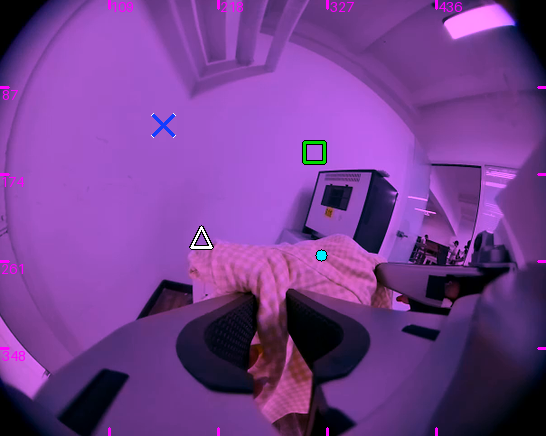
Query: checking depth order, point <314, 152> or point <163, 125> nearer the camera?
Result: point <163, 125>
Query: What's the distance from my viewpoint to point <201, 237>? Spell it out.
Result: nine hundred forty-six millimetres
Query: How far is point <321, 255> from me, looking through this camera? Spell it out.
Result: one hundred thirty-four millimetres
